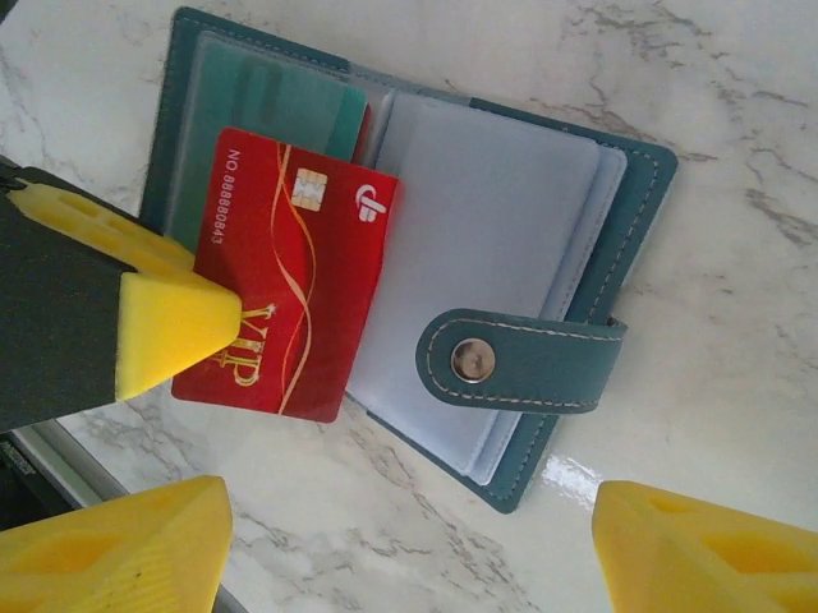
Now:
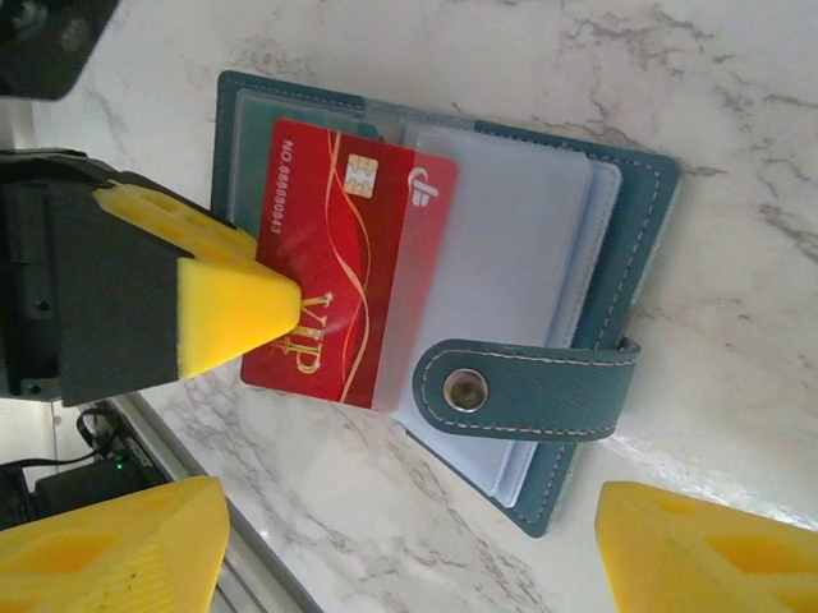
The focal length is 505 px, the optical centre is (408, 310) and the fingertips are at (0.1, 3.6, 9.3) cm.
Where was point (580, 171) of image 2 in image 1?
[589, 156]
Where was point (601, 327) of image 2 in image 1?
[591, 305]
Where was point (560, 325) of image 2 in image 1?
[555, 302]
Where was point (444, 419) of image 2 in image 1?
[448, 390]
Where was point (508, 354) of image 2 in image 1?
[515, 325]
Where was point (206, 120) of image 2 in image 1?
[143, 81]
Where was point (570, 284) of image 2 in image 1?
[568, 263]
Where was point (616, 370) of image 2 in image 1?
[609, 344]
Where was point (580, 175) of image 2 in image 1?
[589, 160]
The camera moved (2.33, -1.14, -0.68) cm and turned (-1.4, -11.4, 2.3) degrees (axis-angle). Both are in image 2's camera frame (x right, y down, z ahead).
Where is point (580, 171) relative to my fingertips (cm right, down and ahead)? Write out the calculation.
Match in image 1: (589, 156)
Lens distortion: small
With the camera's turn undone = (589, 156) rotated by (1.4, 11.4, -2.3) degrees = (707, 116)
Disparity in x = 707 − 580 = 127 px
Pixels from centre = 707 − 408 = 299 px
Depth = (focal length × move right − pixels from centre × move ahead) ÷ disparity = (505 × 2.33 − 299 × (-0.68)) ÷ 127 = (1176.65 − (-203.32)) ÷ 127 = 1379.97 ÷ 127 = 10.9 cm
Right of the camera = (x − centre x) × depth ÷ focal length = (580 − 408) × 10.9 ÷ 505 = 3.7 cm
Down from the camera = (y − centre y) × depth ÷ focal length = (171 − 310) × 10.9 ÷ 505 = -3.0 cm
From the fingertips = (right, down, depth) − fingertips = (3.7, -3.0, 10.9) − (0.1, 3.6, 9.3) = (3.6, -6.6, 1.6) cm
Is that point where the fingertips would close? no
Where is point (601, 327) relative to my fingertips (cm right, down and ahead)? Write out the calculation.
Match in image 1: (591, 305)
Lens distortion: small
With the camera's turn undone = (591, 305) rotated by (1.4, 11.4, -2.3) degrees = (715, 281)
Disparity in x = 715 − 601 = 114 px
Pixels from centre = 715 − 408 = 307 px
Depth = (focal length × move right − pixels from centre × move ahead) ÷ disparity = (505 × 2.33 − 307 × (-0.68)) ÷ 114 = (1176.65 − (-208.76)) ÷ 114 = 1385.41 ÷ 114 = 12.2 cm
Right of the camera = (x − centre x) × depth ÷ focal length = (601 − 408) × 12.2 ÷ 505 = 4.7 cm
Down from the camera = (y − centre y) × depth ÷ focal length = (327 − 310) × 12.2 ÷ 505 = 0.4 cm
From the fingertips = (right, down, depth) − fingertips = (4.7, 0.4, 12.2) − (0.1, 3.6, 9.3) = (4.6, -3.2, 2.9) cm
Is that point where the fingertips would close? no
